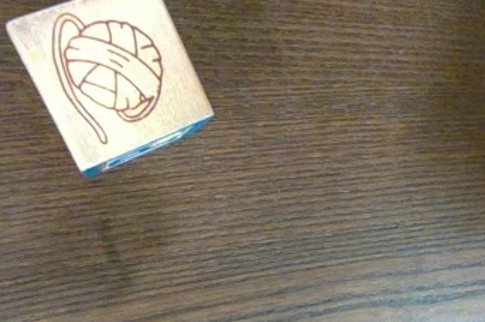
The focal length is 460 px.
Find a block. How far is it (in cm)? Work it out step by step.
Pixel: (99, 44)
Edge pixels: (45, 102), (180, 41)
Span in pixels = √((180 - 45)² + (102 - 41)²) = 148 px
Real span ≈ 3.0 cm
Depth = focal length × real span / span in pixels = 460 × 3.0 / 148 = 9.3 cm
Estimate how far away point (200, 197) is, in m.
0.130
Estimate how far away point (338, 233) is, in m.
0.145
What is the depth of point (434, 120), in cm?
15.5
